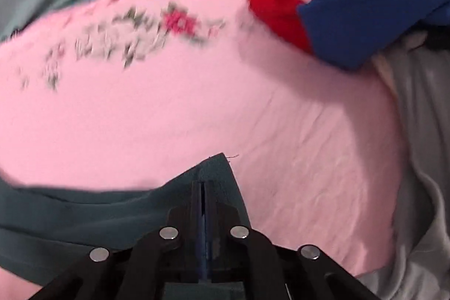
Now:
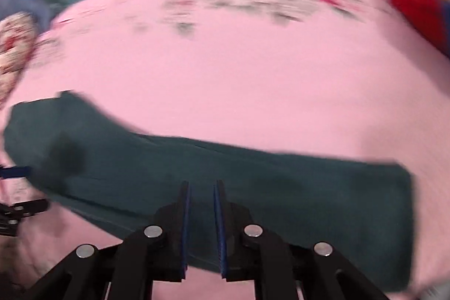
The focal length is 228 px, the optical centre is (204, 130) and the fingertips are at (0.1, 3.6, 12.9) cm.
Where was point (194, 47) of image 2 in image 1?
[63, 96]
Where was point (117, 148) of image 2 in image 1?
[4, 201]
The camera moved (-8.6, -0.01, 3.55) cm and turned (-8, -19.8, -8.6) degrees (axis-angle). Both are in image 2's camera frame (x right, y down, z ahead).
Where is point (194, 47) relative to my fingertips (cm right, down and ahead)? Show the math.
Match in image 1: (63, 96)
Lens distortion: too large to triangulate
Depth ≈ 31.1 cm
Right of the camera ≈ -1.4 cm
Down from the camera ≈ -11.9 cm
Offset = (right, down, depth) - fingertips = (-1.4, -11.9, 31.1) - (0.1, 3.6, 12.9) = (-1.5, -15.5, 18.2) cm
Between the fingers? no
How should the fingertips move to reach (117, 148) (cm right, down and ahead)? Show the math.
Match in image 1: (4, 201)
Lens distortion: too large to triangulate
Depth ≈ 25.2 cm
Right of the camera ≈ -10.2 cm
Down from the camera ≈ 2.1 cm
Offset = (right, down, depth) - fingertips = (-10.2, 2.1, 25.2) - (0.1, 3.6, 12.9) = (-10.3, -1.5, 12.3) cm
Between the fingers? no
